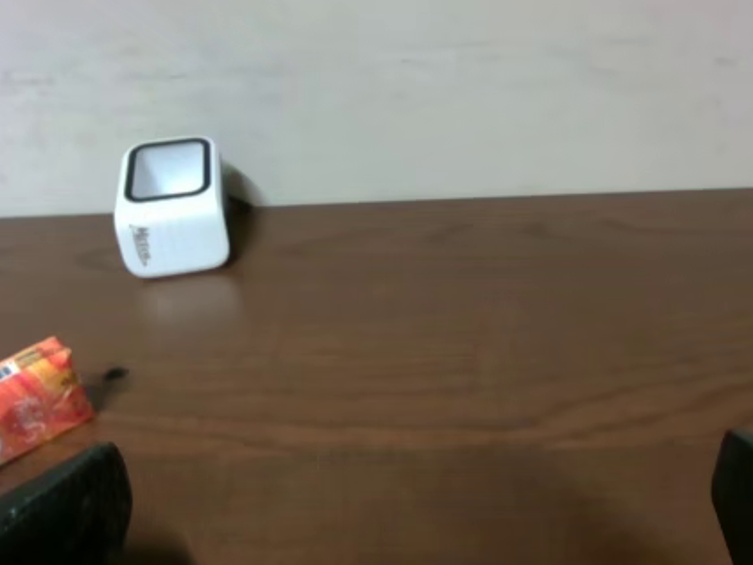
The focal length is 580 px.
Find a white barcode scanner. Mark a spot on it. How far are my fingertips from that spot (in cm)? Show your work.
Where the fingertips would meet: at (409, 491), depth ≈ 9.5 cm
White barcode scanner: at (171, 189), depth ≈ 49.9 cm
Forward = object depth − fingertip depth = 49.9 − 9.5 = 40.4 cm
Right of the fingertips ≈ -20.6 cm
Down from the fingertips ≈ -11.1 cm
Distance = √(forward² + right² + down²) = √(40.4² + (-20.6)² + (-11.1)²) = 46.7 cm
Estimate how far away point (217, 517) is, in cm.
28.5
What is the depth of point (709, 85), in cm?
53.3
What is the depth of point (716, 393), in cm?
33.6
